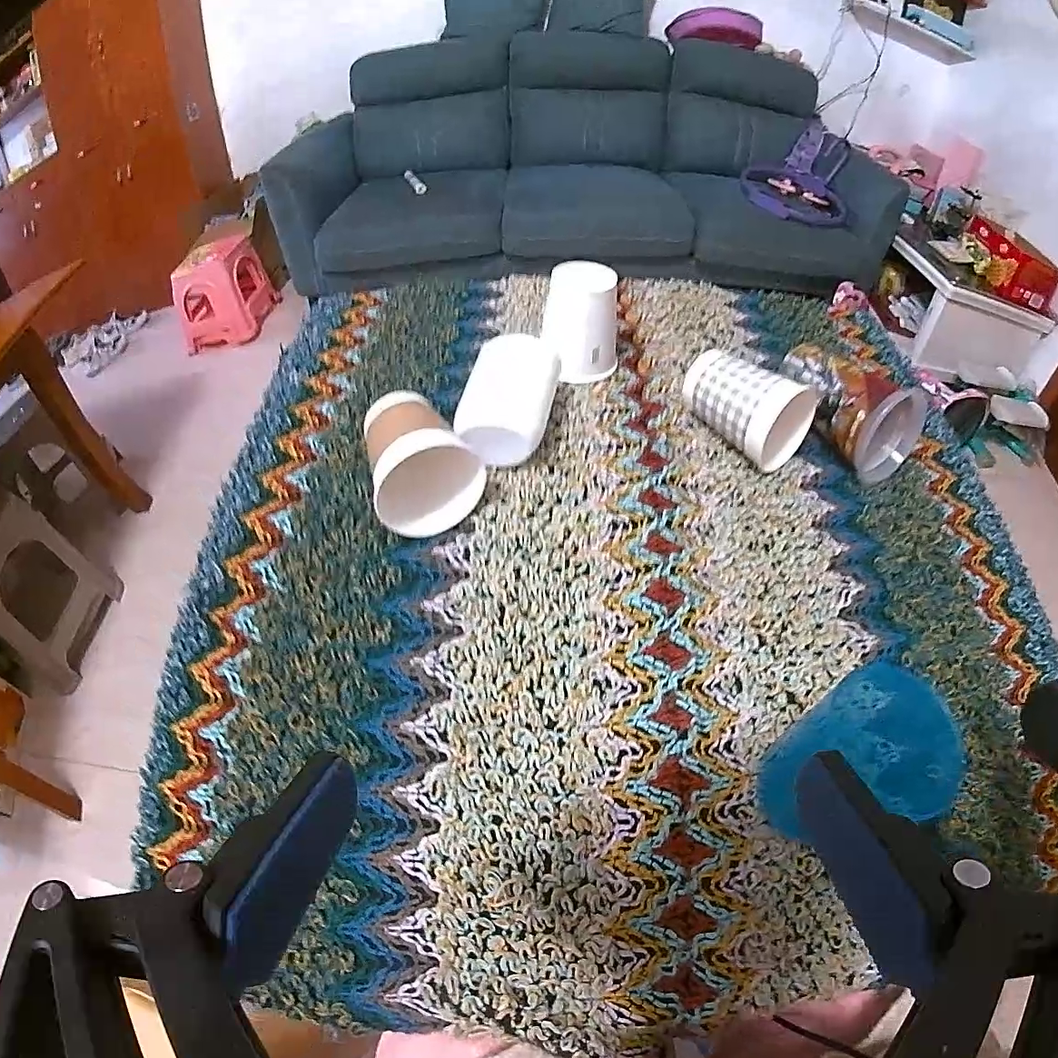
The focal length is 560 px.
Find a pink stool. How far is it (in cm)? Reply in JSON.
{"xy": [223, 294], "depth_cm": 140.8}
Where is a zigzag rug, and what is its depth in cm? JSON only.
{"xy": [557, 692], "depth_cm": 30.3}
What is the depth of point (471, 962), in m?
0.226
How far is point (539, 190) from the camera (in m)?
1.429
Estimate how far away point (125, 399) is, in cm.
145.4
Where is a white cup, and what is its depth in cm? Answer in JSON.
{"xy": [430, 479], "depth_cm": 33.0}
